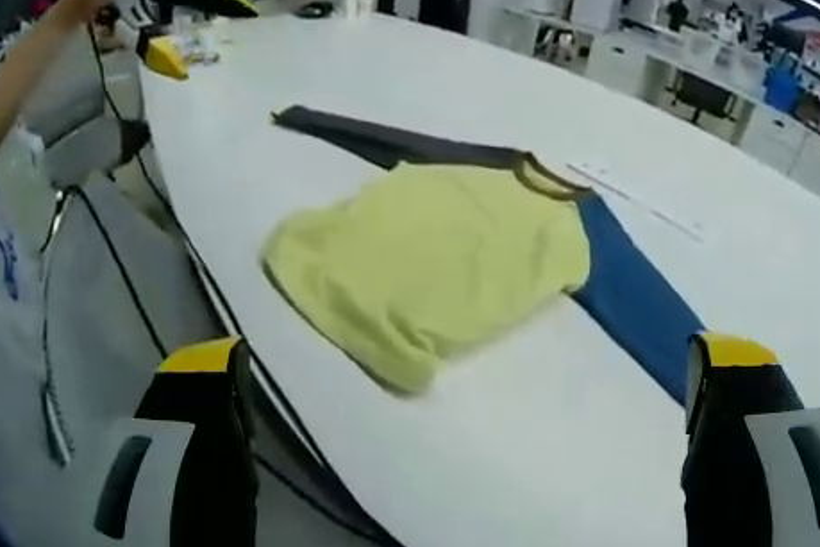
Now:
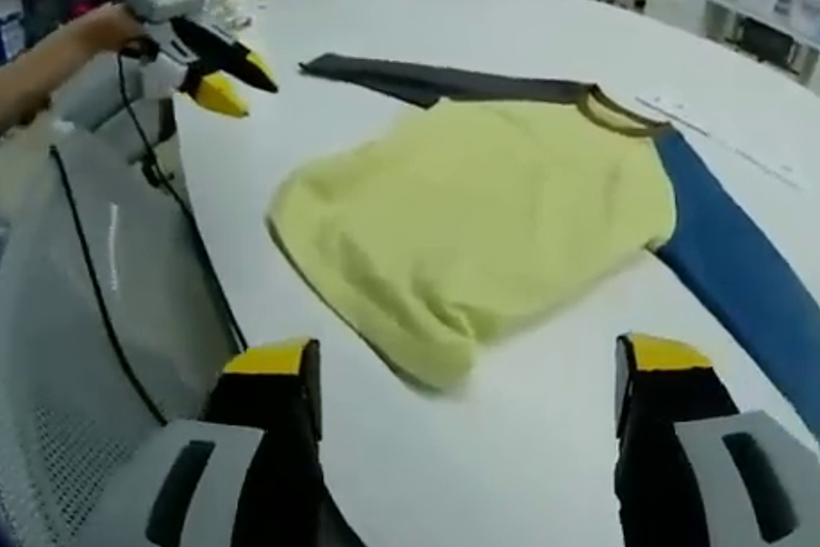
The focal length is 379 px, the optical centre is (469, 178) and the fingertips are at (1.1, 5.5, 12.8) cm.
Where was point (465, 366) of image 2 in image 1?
[430, 378]
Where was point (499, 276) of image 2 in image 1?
[452, 311]
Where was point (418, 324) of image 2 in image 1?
[393, 345]
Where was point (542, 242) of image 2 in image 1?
[483, 287]
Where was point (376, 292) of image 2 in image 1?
[355, 320]
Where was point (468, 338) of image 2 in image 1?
[433, 356]
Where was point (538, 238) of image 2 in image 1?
[481, 284]
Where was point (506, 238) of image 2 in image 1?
[456, 283]
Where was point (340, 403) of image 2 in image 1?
[334, 403]
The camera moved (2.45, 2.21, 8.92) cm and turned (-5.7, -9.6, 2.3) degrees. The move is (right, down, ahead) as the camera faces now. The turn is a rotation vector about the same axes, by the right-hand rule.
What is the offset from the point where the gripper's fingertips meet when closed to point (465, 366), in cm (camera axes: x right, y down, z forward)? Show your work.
Match in image 1: (430, 378)
Lens distortion: too large to triangulate
Estimated depth ≈ 20.5 cm
Right of the camera ≈ -0.2 cm
Down from the camera ≈ 11.2 cm
Offset = (right, down, depth) - fingertips = (-0.2, 11.2, 20.5) - (1.1, 5.5, 12.8) = (-1.3, 5.7, 7.7) cm
If I closed now, would that point be between the fingertips? no
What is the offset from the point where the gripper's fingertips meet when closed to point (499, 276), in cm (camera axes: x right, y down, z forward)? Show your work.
Match in image 1: (452, 311)
Lens distortion: too large to triangulate
Estimated depth ≈ 25.3 cm
Right of the camera ≈ 2.1 cm
Down from the camera ≈ 6.7 cm
Offset = (right, down, depth) - fingertips = (2.1, 6.7, 25.3) - (1.1, 5.5, 12.8) = (1.0, 1.2, 12.5) cm
If I closed now, would that point be between the fingertips? no
